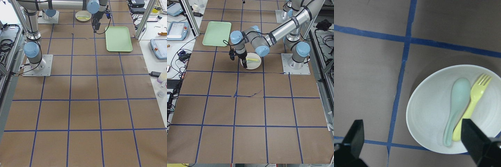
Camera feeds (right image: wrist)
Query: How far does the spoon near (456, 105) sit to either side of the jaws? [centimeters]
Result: right 9.6
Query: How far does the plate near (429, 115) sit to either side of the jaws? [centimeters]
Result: right 4.5
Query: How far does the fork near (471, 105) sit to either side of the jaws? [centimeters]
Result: right 12.2
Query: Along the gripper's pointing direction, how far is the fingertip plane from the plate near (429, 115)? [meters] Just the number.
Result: 0.173
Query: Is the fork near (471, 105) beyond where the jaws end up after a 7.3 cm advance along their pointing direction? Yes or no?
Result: yes
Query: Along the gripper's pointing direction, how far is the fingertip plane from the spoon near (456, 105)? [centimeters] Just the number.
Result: 15.7
